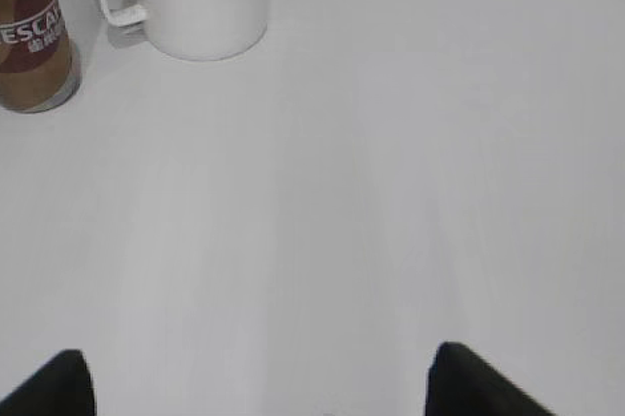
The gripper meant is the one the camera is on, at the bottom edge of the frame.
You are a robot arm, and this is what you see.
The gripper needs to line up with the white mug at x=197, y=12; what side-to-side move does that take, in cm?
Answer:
3.5 left
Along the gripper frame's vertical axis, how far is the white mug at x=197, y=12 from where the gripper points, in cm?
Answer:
4.6 up
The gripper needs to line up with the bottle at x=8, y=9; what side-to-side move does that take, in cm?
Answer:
12.9 left
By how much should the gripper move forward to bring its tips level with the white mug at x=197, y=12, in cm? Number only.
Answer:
33.6
